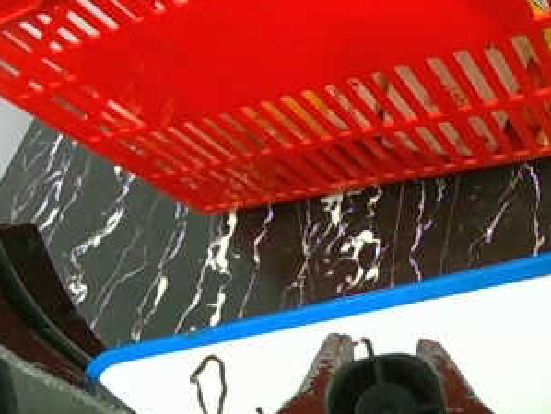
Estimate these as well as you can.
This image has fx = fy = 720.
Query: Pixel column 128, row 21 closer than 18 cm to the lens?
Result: no
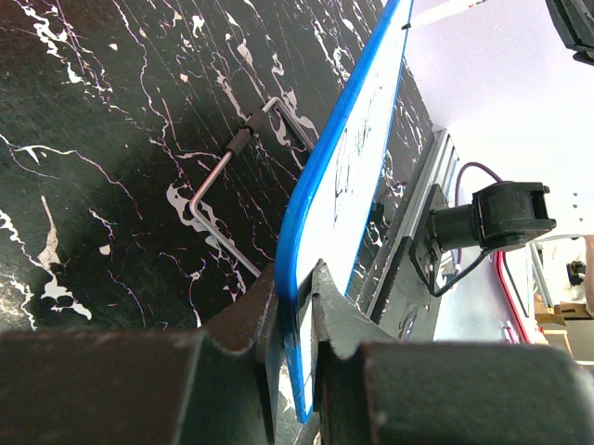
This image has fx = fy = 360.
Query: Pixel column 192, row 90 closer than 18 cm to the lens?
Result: no
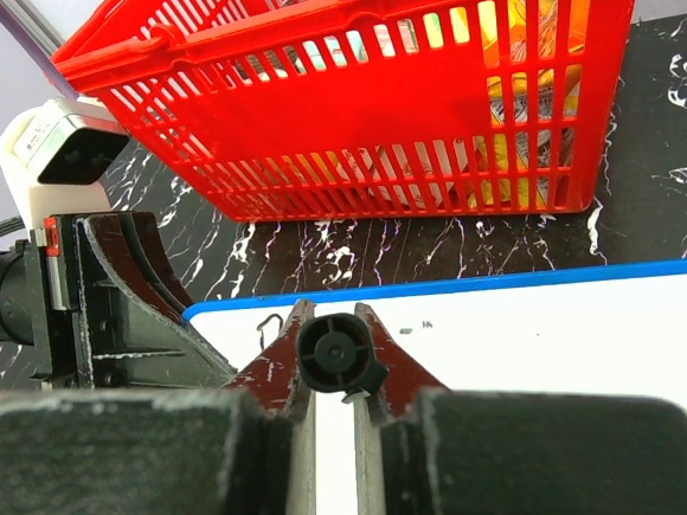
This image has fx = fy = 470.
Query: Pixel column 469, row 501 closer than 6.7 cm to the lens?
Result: yes
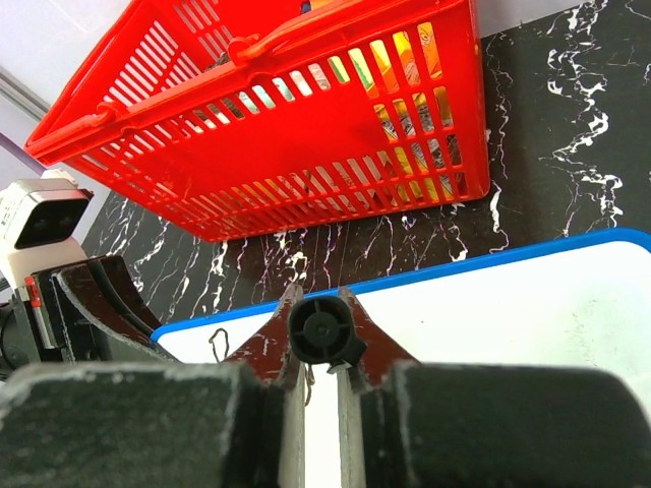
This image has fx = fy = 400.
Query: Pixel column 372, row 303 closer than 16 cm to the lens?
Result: no
